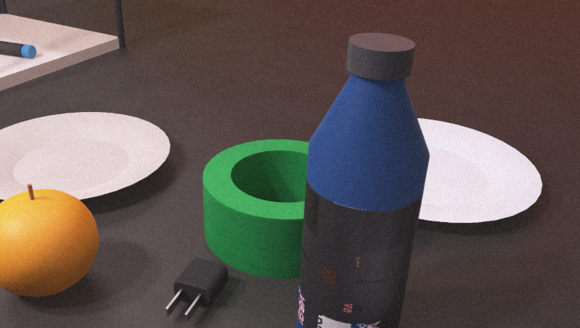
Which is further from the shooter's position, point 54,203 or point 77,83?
point 77,83

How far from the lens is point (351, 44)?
0.25 m

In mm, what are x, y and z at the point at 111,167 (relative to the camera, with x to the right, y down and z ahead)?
(-157, 3, 491)

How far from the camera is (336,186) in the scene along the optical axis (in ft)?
0.86

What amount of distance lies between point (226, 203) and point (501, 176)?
0.26 meters

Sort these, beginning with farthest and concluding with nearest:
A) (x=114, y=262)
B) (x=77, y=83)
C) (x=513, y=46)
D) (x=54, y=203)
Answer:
1. (x=513, y=46)
2. (x=77, y=83)
3. (x=114, y=262)
4. (x=54, y=203)

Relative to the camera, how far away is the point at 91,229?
0.34 metres

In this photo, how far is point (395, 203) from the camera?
0.856ft

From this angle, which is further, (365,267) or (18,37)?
(18,37)

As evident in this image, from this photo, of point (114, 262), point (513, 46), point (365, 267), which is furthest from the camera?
point (513, 46)

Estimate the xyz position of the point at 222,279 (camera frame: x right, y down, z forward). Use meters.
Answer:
(-0.043, 0.073, 0.355)

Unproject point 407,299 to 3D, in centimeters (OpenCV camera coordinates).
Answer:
(7.6, 8.8, 36.3)

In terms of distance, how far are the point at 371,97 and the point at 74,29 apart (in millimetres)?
697

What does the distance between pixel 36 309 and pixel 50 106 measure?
0.33 m

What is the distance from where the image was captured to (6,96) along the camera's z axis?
629 mm

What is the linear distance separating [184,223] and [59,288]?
0.368 feet

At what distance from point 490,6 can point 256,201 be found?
0.97 meters

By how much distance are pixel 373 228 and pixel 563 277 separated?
20.2cm

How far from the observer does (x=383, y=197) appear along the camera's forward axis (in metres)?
0.26

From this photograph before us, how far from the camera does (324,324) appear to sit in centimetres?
30.1

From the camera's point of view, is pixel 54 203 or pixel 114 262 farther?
pixel 114 262

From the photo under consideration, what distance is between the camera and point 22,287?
0.32 meters

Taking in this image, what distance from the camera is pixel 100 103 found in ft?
2.05
